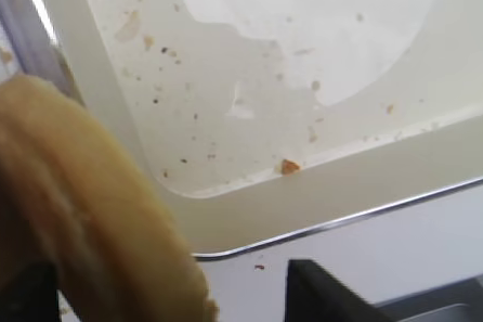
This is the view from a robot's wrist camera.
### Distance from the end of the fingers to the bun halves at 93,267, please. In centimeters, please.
2.6

